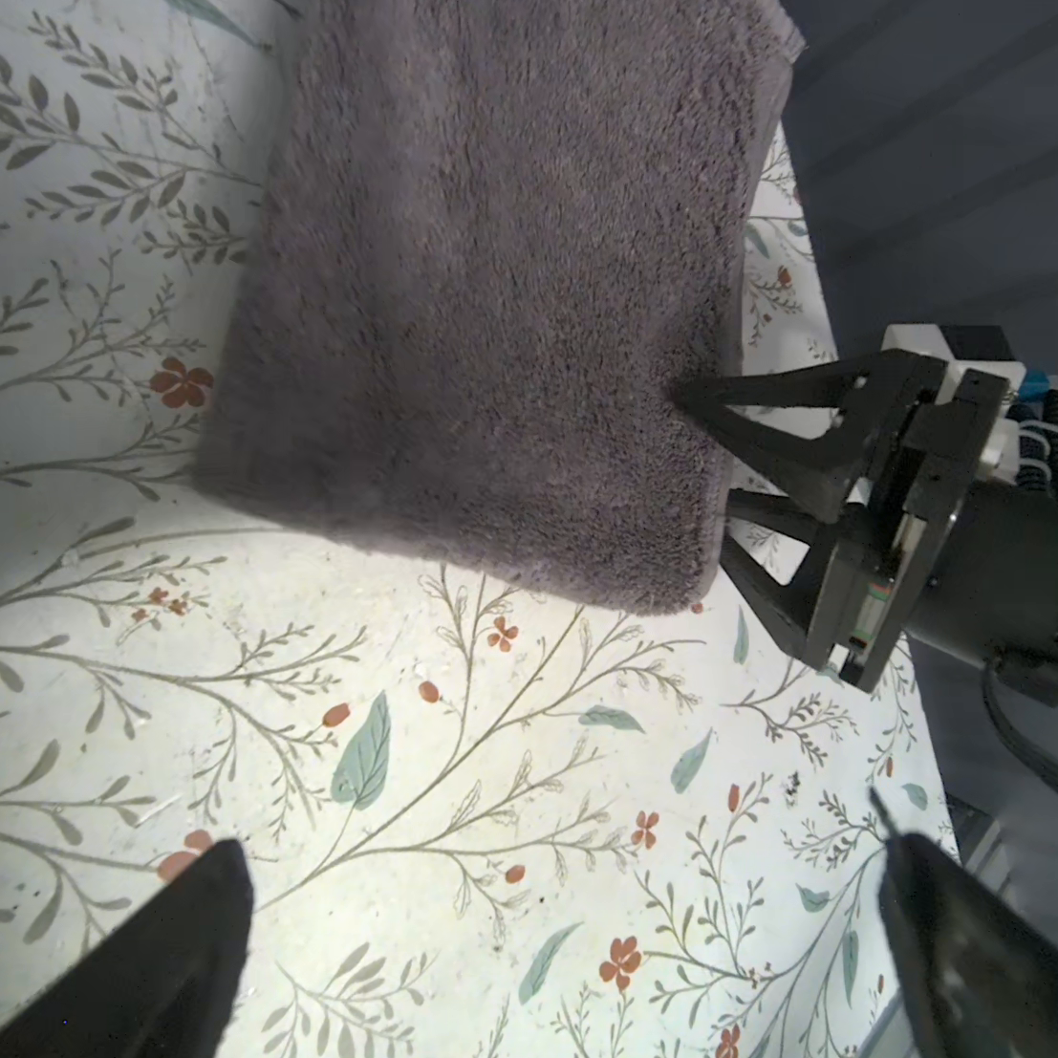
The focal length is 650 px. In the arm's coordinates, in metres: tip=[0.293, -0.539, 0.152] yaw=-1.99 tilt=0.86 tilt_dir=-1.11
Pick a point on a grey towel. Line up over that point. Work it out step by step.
Grey towel: at (499, 268)
Spot straight below the gripper: (309, 743)
Gap right in the image ≈ 0.049 m
Gap up in the image ≈ 0.149 m
Image right, in the arm's axes = (cos(yaw), sin(yaw)) = (cos(-1.99), sin(-1.99)) = (-0.407, -0.913)
Image up, in the arm's axes = (-sin(yaw), cos(yaw)) = (0.913, -0.407)
Move = gap right * image right + gap up * image up = 0.049 * (-0.407, -0.913) + 0.149 * (0.913, -0.407) = (0.116, -0.105) m
Target = tip + move = (0.293, -0.539) + (0.116, -0.105) = (0.409, -0.644) m
Distance to move = sqrt(0.116^2 + (-0.105)^2) = 0.156 m
Already lined up (within 0.02 m)? 0.156 >= 0.02, so no
